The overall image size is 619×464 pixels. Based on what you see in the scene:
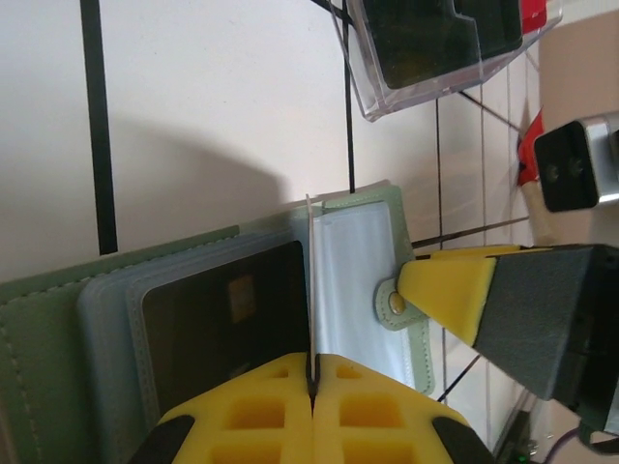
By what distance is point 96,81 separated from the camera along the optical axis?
0.268ft

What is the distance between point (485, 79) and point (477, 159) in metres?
0.160

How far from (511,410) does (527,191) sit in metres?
0.230

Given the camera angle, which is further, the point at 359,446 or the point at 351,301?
the point at 351,301

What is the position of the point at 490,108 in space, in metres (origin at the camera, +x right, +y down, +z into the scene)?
(0.160, -0.109, 0.331)

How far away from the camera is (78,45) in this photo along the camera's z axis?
79mm

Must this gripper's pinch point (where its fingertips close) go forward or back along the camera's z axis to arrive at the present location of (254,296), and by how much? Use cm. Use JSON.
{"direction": "forward", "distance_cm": 1.9}

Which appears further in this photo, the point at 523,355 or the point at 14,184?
the point at 523,355

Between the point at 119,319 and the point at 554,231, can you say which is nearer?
the point at 119,319

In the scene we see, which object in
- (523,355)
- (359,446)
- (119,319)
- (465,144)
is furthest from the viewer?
(465,144)

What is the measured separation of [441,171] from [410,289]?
0.344 ft

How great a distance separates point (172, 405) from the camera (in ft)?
0.302

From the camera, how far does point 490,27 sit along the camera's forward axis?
0.143 meters

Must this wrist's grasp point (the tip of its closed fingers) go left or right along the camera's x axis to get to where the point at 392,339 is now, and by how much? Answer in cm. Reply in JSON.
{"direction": "right", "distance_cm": 3.7}

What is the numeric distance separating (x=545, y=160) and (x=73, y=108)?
0.687ft

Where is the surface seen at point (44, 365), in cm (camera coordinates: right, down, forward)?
(-5.1, 2.5, 7.3)

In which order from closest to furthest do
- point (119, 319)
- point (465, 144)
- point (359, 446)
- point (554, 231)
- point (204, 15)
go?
point (359, 446) < point (119, 319) < point (204, 15) < point (465, 144) < point (554, 231)

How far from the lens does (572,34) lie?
54.1 centimetres

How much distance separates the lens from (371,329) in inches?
6.37

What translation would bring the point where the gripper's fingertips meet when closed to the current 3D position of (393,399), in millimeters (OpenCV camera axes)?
(14, -4, -24)

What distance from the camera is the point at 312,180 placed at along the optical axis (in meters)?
0.139

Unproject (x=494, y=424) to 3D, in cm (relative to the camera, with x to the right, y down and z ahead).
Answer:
(17.0, 17.3, 34.4)

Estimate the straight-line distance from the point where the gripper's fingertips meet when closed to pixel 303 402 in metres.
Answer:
0.026

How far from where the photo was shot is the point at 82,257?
0.261 ft

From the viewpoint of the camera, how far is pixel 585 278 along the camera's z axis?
141 millimetres

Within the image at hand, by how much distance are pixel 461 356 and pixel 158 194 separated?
24.9 cm

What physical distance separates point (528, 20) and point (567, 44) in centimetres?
49.8
